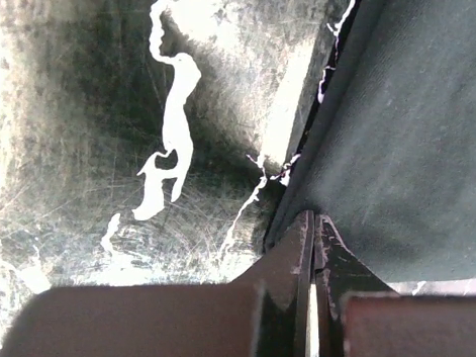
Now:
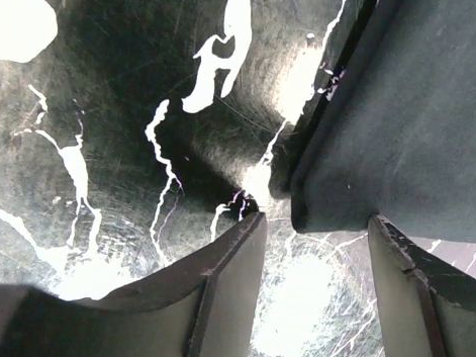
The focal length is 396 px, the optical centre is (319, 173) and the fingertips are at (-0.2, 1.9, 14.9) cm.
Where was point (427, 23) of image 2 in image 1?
[376, 99]
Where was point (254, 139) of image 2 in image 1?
[211, 229]
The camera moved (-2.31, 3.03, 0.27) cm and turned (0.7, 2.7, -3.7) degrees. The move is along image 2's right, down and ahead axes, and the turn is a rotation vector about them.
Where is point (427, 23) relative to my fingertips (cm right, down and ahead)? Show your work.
In image 1: (376, 99)
Lens distortion: small
Corrected for the turn = (376, 99) rotated by (-0.7, -2.7, 3.7) degrees = (361, 108)
Disparity in y = 108 − 23 = 85 px
Pixels from centre = 108 − 173 = -65 px
Depth = (focal length × move down − pixels from centre × move ahead) / disparity = (396 × 3.03 − (-65) × 0.27) / 85 = (1199.88 − (-17.55)) / 85 = 1217.43 / 85 = 14.3 cm
Right of the camera = (x − centre x) × depth / focal length = (427 − 319) × 14.3 / 396 = 3.9 cm
Down from the camera = (y − centre y) × depth / focal length = (23 − 173) × 14.3 / 396 = -5.4 cm
Offset = (right, down, depth) − fingertips = (3.9, -5.4, 14.3) − (-0.2, 1.9, 14.9) = (4.1, -7.3, -0.6) cm
Between the fingers? no
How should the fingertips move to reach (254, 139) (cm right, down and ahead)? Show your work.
In image 1: (211, 229)
Lens distortion: small
Corrected for the turn = (211, 229) rotated by (-0.7, -2.7, 3.7) degrees = (187, 227)
Disparity in y = 227 − 139 = 88 px
Pixels from centre = 227 − 173 = 54 px
Depth = (focal length × move down − pixels from centre × move ahead) / disparity = (396 × 3.03 − 54 × 0.27) / 88 = (1199.88 − 14.58) / 88 = 1185.3 / 88 = 13.5 cm
Right of the camera = (x − centre x) × depth / focal length = (254 − 319) × 13.5 / 396 = -2.2 cm
Down from the camera = (y − centre y) × depth / focal length = (139 − 173) × 13.5 / 396 = -1.2 cm
Offset = (right, down, depth) − fingertips = (-2.2, -1.2, 13.5) − (-0.2, 1.9, 14.9) = (-2.0, -3.1, -1.4) cm
Between the fingers? no
